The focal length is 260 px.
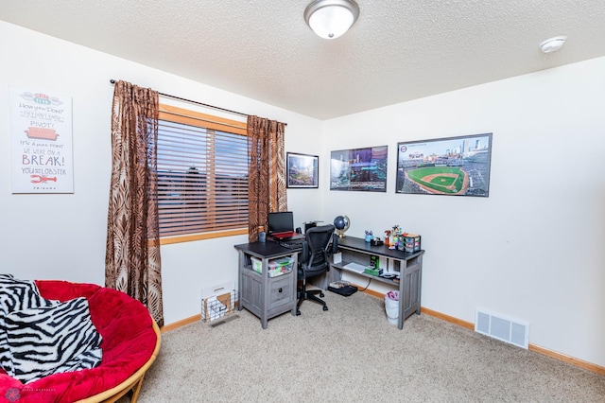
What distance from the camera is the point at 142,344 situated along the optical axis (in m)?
1.62

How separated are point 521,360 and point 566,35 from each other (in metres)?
2.50

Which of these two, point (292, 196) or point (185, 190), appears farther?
point (292, 196)

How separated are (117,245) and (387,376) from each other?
2418mm

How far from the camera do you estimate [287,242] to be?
3100mm

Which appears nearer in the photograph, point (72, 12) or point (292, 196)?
point (72, 12)

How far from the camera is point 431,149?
2.94 meters

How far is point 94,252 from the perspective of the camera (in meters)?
2.22

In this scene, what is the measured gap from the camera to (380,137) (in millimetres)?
3426

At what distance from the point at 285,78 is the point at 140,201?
1.77 m

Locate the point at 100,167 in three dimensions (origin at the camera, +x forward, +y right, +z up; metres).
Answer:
(2.23, -1.71, 0.28)

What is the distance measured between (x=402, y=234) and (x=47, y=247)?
131 inches

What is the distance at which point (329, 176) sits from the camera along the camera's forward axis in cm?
406

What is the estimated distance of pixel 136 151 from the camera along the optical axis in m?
2.32

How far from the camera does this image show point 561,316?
2238 mm

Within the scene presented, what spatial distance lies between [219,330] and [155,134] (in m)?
1.98

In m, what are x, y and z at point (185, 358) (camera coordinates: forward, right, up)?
(2.17, -0.97, -1.30)

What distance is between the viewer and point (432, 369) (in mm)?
2090

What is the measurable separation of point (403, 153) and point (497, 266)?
4.98ft

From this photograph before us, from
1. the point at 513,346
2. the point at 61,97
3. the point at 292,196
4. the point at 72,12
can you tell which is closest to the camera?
the point at 72,12

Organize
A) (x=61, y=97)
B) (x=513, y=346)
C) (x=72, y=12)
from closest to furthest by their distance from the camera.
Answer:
1. (x=72, y=12)
2. (x=61, y=97)
3. (x=513, y=346)

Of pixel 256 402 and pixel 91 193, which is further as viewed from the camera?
pixel 91 193

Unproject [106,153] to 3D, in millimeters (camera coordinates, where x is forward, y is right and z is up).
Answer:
(2252, -1684, 410)
